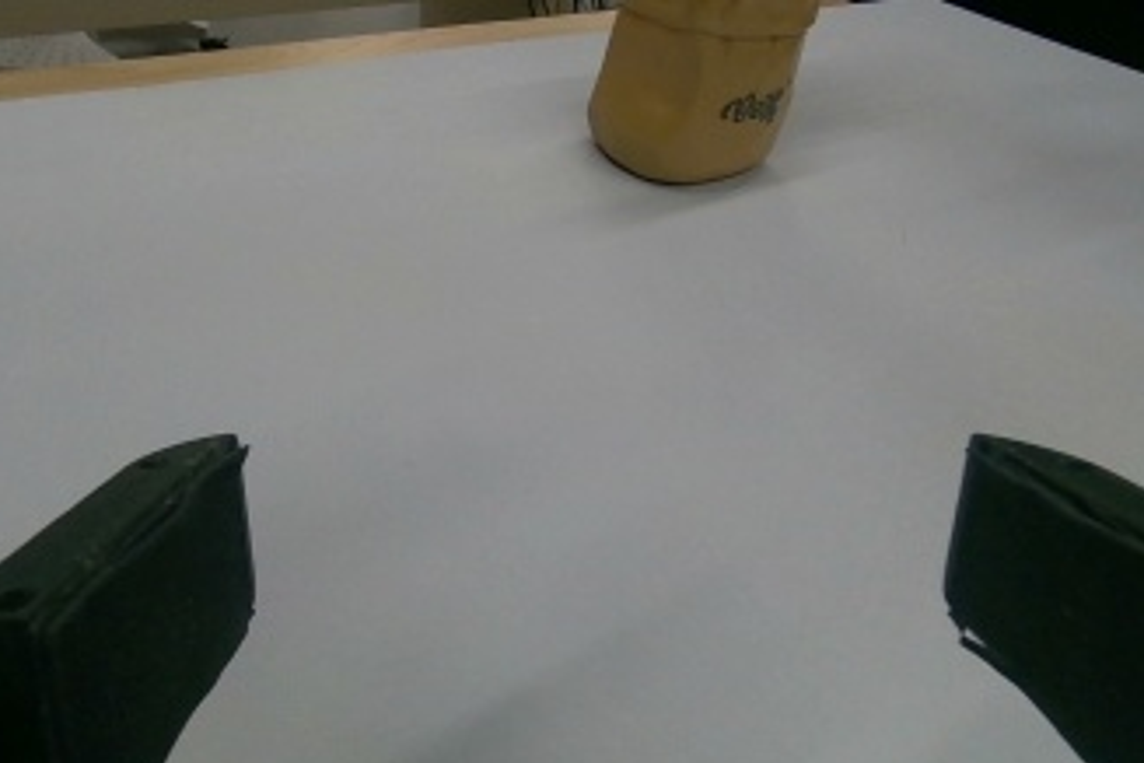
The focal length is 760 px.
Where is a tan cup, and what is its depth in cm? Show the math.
Position in the image: (690, 96)
Endpoints: (596, 91), (788, 91)
Apparent size = 788 - 596 = 192 px
Physical size ~ 7.8 cm
Distance = focal length * physical size / apparent size = 760 * 7.8 / 192 = 30.9 cm
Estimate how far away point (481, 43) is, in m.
0.43
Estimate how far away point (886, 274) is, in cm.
28.0
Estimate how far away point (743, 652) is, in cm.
15.9
